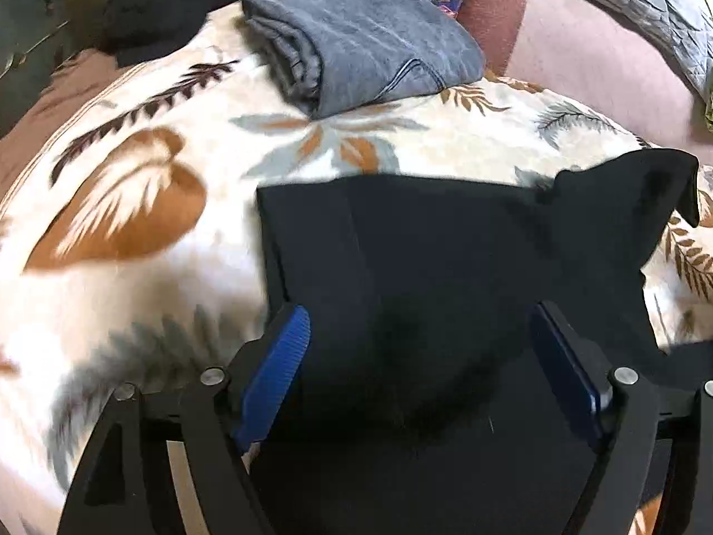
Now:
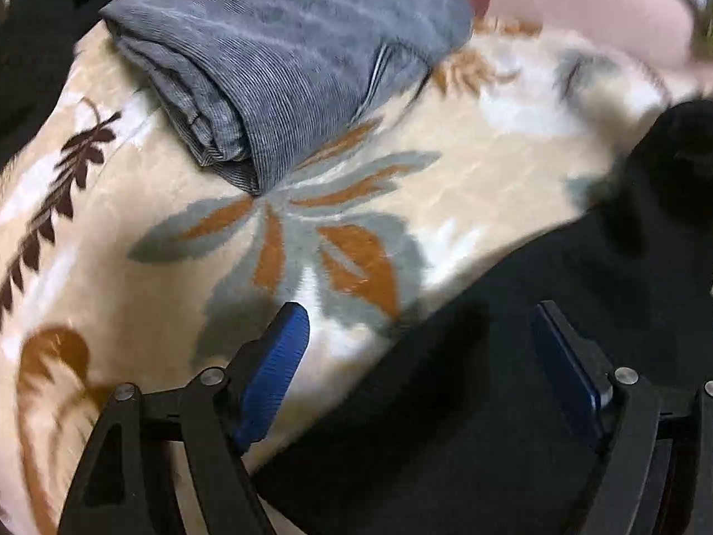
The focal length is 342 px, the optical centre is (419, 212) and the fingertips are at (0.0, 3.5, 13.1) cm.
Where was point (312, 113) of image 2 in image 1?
[359, 78]
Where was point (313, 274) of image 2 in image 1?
[332, 152]
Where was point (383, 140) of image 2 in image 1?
[396, 112]
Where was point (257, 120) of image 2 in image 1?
[330, 69]
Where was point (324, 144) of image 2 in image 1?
[360, 102]
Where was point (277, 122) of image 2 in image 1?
[340, 74]
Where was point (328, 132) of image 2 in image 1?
[365, 93]
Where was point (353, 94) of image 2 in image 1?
[384, 78]
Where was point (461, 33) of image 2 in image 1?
[471, 73]
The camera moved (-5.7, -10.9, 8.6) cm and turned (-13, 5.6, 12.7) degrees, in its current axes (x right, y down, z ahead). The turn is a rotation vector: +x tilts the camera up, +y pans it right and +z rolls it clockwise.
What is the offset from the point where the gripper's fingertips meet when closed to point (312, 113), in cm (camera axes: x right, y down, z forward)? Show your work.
Match in image 1: (359, 78)
Lens distortion: too large to triangulate
Estimated depth ~ 15.1 cm
Right of the camera ~ -5.0 cm
Down from the camera ~ -4.7 cm
From the fingertips = (right, down, depth) - fingertips = (-5.0, -4.7, 15.1) - (0.0, 3.5, 13.1) = (-5.0, -8.2, 2.0) cm
Would closing now pinch that exact spot? no
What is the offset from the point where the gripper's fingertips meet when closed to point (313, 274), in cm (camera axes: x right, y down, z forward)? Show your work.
Match in image 1: (332, 152)
Lens distortion: small
Without the rotation = (332, 152) rotated by (13, -5.6, -12.7) degrees = (267, 92)
Parallax in y = 92 - 274 = -182 px
Pixels from centre = 92 - 212 = -120 px
Depth = (focal length * move down - pixels from centre * move ahead) / parallax = (342 * (-10.9) - (-120) * 8.6) / (-182) = (-3727.8 - (-1032)) / (-182) = -2695.8 / (-182) = 14.8 cm
Right of the camera ~ -4.8 cm
Down from the camera ~ 2.8 cm
From the fingertips = (right, down, depth) - fingertips = (-4.8, 2.8, 14.8) - (0.0, 3.5, 13.1) = (-4.8, -0.7, 1.7) cm
Would closing now pinch that exact spot? no
